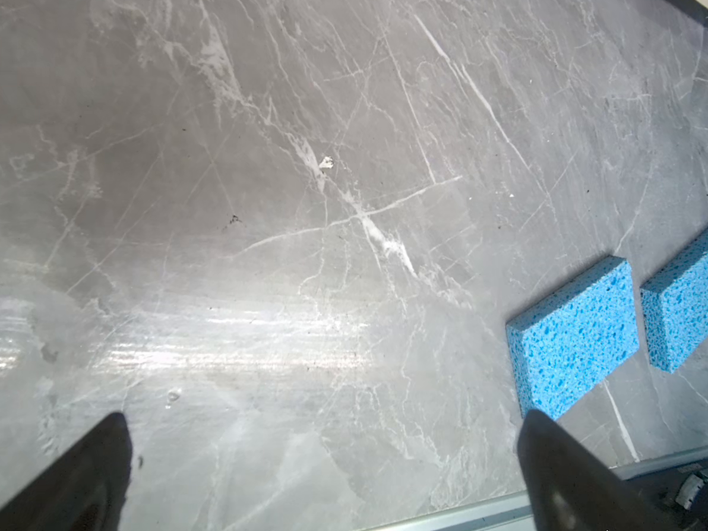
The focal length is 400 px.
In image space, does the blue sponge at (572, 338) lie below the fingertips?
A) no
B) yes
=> A
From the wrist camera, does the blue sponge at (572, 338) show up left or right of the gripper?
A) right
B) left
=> A
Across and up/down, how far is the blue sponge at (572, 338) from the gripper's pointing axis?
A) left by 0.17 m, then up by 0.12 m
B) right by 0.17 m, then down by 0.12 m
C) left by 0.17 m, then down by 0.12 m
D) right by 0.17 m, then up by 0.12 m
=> B
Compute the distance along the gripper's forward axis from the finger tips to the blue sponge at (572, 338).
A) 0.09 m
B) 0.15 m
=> B
